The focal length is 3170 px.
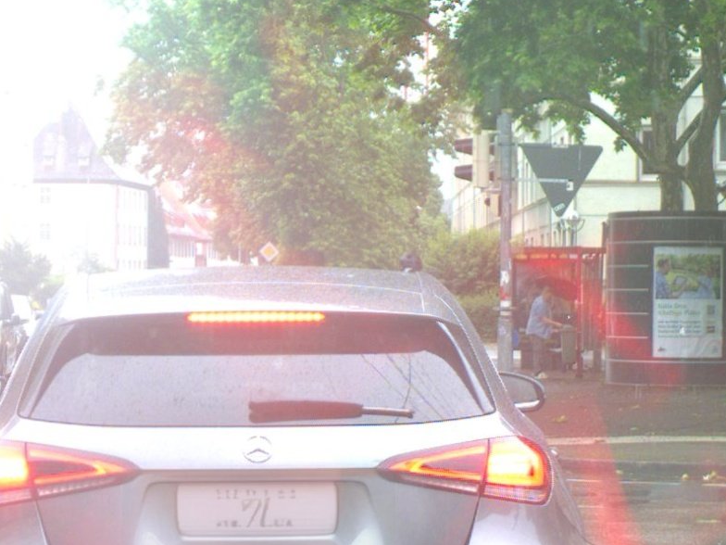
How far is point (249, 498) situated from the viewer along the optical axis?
791 centimetres

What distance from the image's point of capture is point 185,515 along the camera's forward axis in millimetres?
7890

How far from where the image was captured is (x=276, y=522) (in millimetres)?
7963

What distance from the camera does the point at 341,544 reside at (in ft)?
26.1

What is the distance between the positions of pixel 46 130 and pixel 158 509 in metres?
0.97

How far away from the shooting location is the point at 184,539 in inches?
311

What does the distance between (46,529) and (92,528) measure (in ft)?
0.37

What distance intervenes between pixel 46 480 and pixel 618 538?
1.42 metres

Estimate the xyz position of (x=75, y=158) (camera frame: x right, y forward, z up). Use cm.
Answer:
(-72, 795, 28)

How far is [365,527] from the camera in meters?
7.92

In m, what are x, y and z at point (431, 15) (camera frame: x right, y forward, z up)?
(1.27, 58.94, 4.74)

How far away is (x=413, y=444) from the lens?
7938mm

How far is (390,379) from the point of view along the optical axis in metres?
7.91

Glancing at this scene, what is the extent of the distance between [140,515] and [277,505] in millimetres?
349

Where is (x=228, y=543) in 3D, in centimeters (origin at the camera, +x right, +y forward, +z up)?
(-34, 795, -67)

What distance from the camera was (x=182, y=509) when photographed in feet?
26.0

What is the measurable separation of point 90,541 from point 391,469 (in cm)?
77

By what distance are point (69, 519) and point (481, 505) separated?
1027 mm
